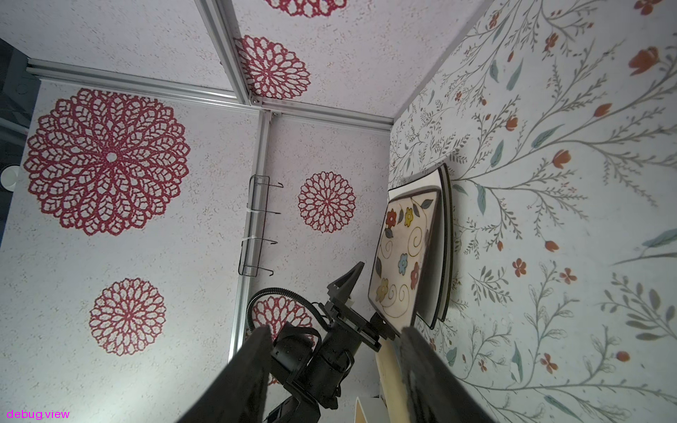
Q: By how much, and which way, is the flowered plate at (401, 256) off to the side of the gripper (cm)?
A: 11.9 cm to the right.
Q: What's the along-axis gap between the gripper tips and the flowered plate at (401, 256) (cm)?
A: 27.4 cm.
